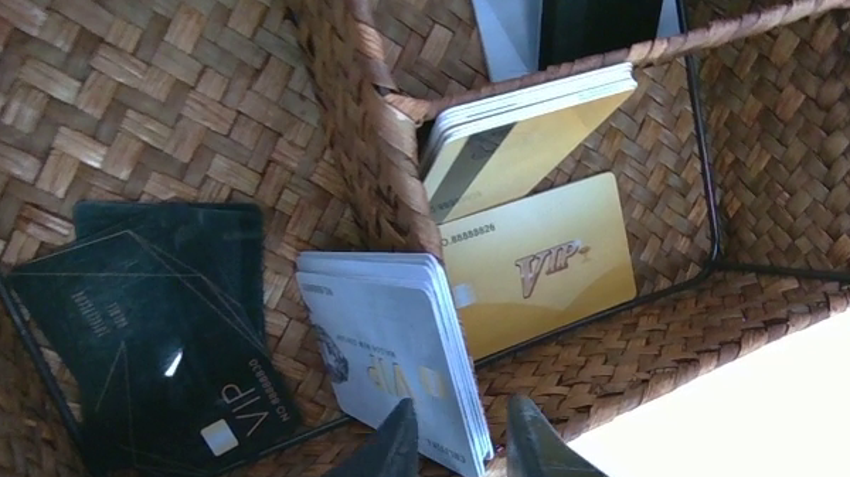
At what distance from the camera does the gold credit card at (492, 164) appear (inches)? Roughly is fine. Just the number.
Answer:
7
Quick one: depth of the brown woven tray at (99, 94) (inches)? Roughly is fine. Just the number.
Answer:
7
Does the extended centerline of the gripper come within 1.6 in of the gold credit card at (492, 164)?
Answer:
Yes.
